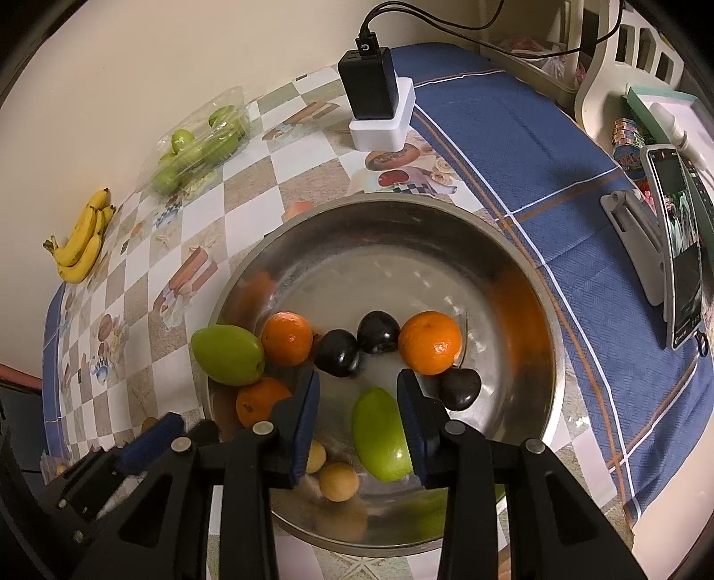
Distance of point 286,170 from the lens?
Close to 255 mm.

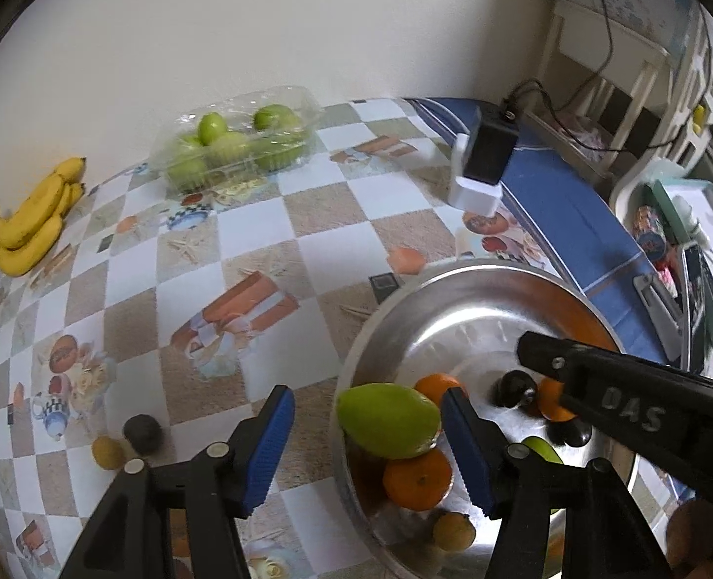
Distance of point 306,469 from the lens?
Close to 161 mm.

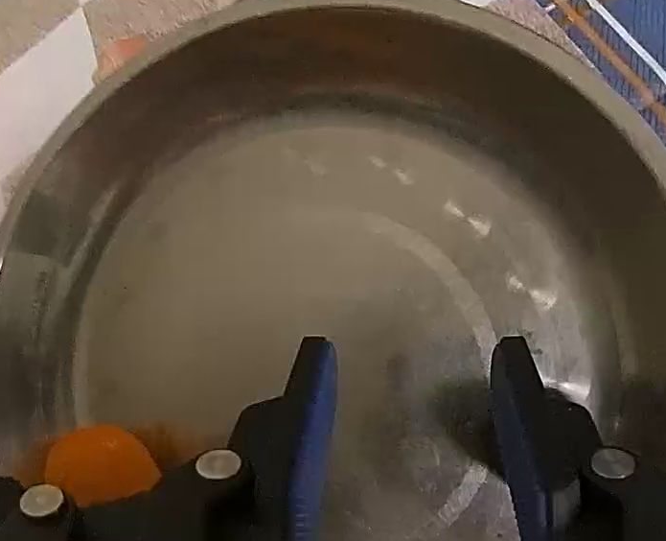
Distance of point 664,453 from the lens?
Close to 131 mm.

